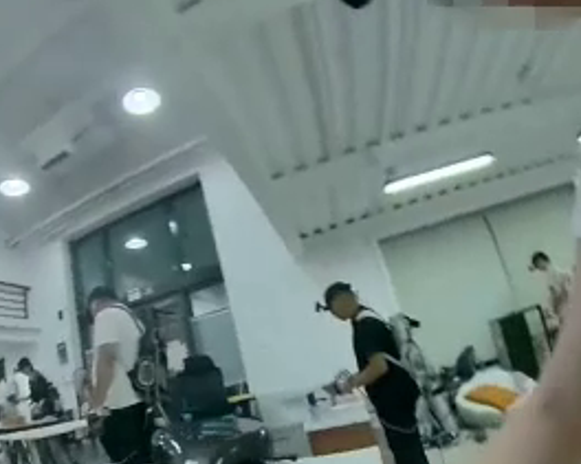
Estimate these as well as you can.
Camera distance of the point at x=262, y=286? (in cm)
Maybe 485.8 cm.
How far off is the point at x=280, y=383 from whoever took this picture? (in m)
Somewhere near 4.371 m.
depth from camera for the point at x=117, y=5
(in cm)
It's roughly 115.2 cm from the lens.
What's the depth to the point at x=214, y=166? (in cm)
About 560.2 cm from the camera.
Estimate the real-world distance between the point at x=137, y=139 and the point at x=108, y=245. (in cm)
Estimated: 213.8 cm.
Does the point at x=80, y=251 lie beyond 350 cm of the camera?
yes
